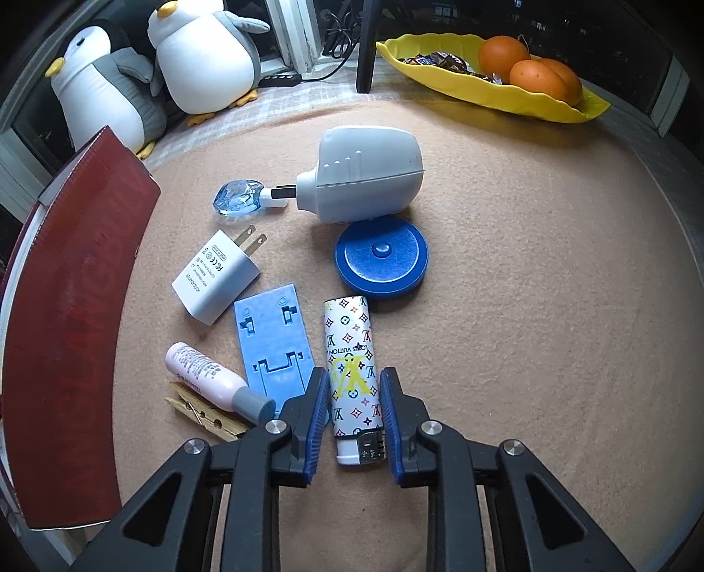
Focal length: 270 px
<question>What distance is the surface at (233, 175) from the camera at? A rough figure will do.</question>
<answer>It's roughly 20 centimetres from the lens.</answer>
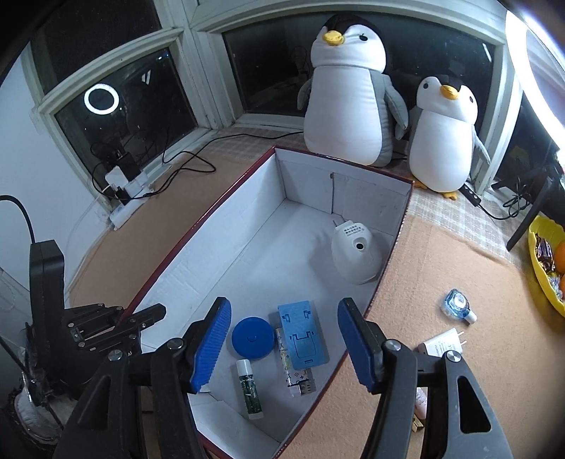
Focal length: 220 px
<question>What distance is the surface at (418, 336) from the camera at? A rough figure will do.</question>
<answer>It's roughly 21 centimetres from the lens.</answer>
